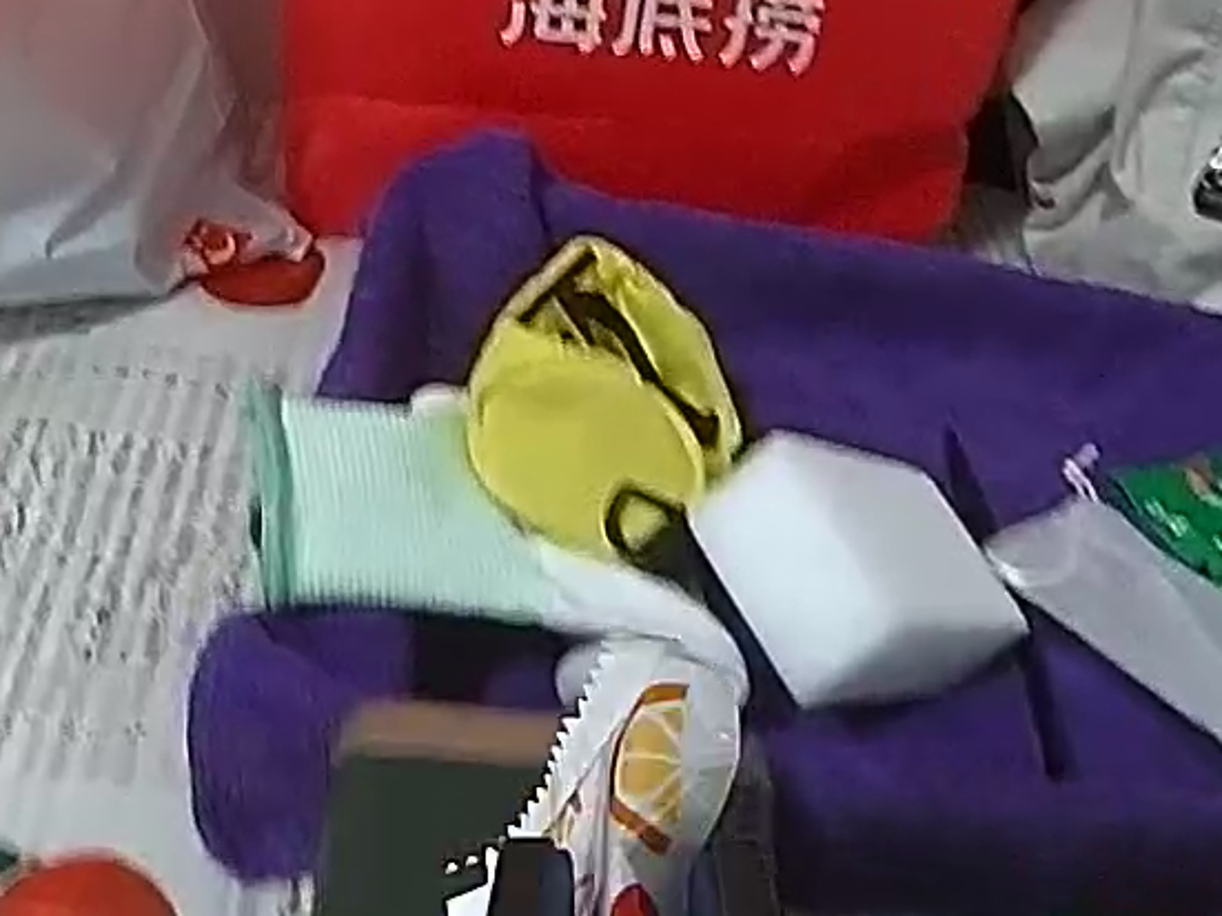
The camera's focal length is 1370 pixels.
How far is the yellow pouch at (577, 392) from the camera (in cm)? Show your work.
Actual size ~ 6.0 cm
Endpoints: (491, 328), (709, 492)
Size in pixels = sqrt((709 - 491)**2 + (492 - 328)**2) = 273 px
Depth = focal length * actual size / size in pixels = 1370 * 6.0 / 273 = 30.1 cm
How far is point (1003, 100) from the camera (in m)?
0.450
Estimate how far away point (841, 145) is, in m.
0.424
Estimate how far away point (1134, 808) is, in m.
0.277
